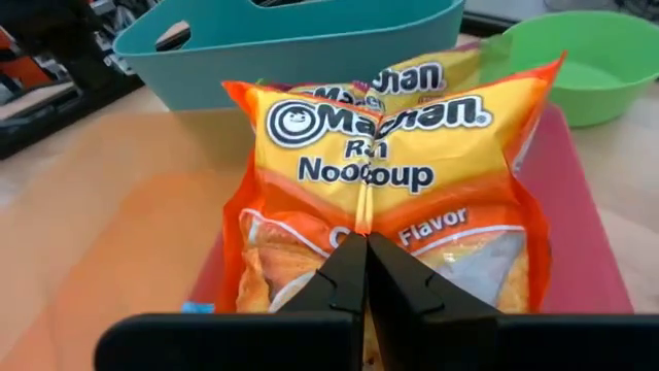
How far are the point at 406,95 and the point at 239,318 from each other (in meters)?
0.138

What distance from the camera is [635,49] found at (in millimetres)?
268

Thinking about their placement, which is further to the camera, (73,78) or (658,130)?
(73,78)

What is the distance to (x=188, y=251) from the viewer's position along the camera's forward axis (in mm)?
263

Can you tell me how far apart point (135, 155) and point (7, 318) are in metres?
0.164

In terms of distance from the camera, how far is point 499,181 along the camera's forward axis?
11.4cm

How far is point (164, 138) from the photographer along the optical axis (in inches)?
12.29

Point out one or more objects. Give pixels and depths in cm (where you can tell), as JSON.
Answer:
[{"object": "teal bin", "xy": [300, 46], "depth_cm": 20.6}, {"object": "lime-green bowl", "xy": [592, 62], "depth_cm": 30.2}, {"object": "ramen packet", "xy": [381, 196], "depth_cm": 11.5}, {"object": "red tray", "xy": [582, 242]}]

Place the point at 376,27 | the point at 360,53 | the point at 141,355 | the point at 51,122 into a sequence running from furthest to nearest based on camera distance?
the point at 51,122
the point at 376,27
the point at 360,53
the point at 141,355

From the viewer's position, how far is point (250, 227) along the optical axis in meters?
0.125

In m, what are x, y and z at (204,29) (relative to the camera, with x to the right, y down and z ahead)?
(-0.137, -0.170, 0.357)

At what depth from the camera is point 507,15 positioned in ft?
1.231

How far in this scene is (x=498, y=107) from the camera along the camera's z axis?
118 mm

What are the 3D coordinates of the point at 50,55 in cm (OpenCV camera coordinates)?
(-35.3, -16.6, 41.4)

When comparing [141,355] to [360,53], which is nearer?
[141,355]

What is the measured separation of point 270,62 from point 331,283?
18.7 centimetres

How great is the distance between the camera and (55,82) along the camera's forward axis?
50.7 centimetres

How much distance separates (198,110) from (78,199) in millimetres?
156
